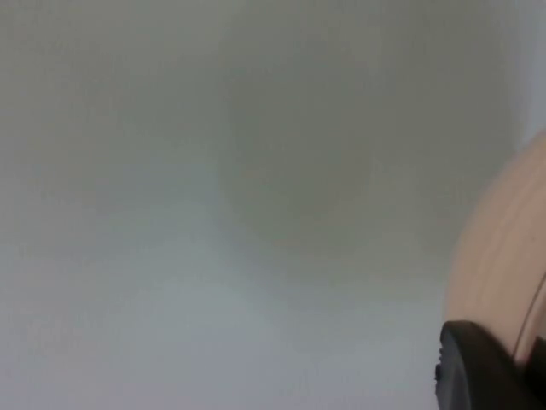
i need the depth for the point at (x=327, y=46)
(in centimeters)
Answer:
Depth: 19.6 cm.
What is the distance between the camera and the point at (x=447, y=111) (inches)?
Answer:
Maybe 8.7 in.
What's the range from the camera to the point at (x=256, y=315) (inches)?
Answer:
Its depth is about 8.0 in.
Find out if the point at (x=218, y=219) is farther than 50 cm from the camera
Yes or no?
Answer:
No
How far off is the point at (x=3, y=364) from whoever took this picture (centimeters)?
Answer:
17.2 cm, roughly.
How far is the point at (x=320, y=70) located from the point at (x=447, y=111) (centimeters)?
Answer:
The distance is about 6.2 cm.
